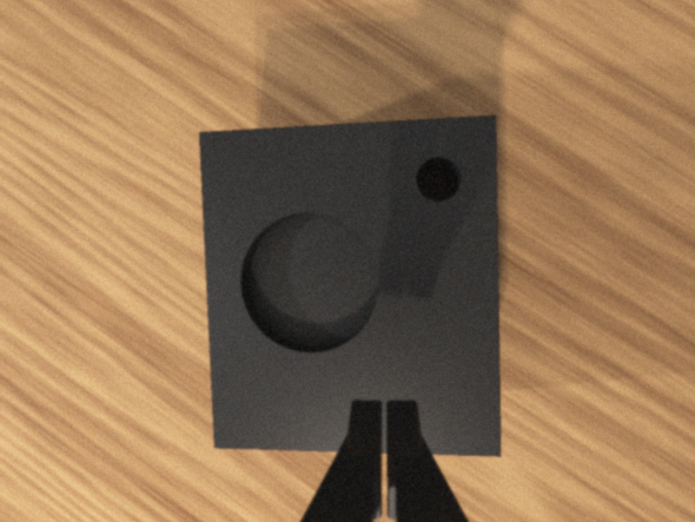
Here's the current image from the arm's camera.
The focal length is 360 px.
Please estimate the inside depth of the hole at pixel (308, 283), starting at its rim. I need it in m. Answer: 0.007
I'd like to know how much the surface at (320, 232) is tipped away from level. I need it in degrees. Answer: 0
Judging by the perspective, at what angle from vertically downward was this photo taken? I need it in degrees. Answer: 11
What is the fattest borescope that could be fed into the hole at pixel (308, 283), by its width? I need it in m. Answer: 0.051
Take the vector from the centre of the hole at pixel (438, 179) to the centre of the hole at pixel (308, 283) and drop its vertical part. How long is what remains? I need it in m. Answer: 0.059
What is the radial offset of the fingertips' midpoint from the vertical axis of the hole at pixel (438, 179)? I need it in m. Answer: 0.071
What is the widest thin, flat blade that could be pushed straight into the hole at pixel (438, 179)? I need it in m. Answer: 0.015
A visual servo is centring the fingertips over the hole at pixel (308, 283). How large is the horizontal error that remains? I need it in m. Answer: 0.044
